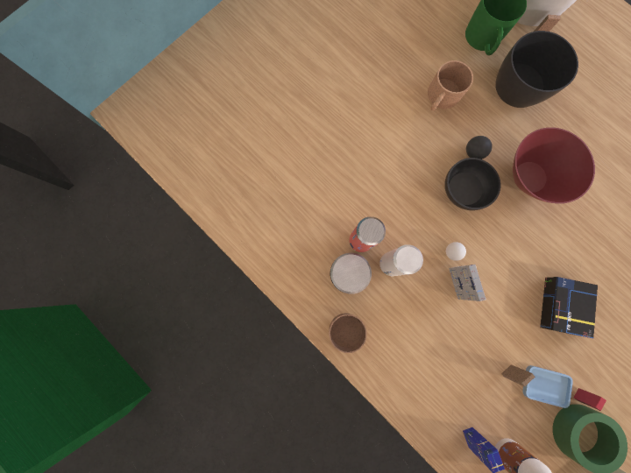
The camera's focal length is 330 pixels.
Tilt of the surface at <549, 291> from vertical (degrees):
0
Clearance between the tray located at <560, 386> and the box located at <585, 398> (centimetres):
1.4
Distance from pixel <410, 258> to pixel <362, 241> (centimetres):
9.0
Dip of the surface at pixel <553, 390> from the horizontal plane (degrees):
0
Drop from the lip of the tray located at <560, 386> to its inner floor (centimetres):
0.8
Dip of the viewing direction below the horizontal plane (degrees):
82
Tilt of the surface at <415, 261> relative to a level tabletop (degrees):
1
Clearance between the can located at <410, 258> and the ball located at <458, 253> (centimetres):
8.9
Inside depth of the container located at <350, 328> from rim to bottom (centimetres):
4.1
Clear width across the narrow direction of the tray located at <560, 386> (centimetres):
5.7
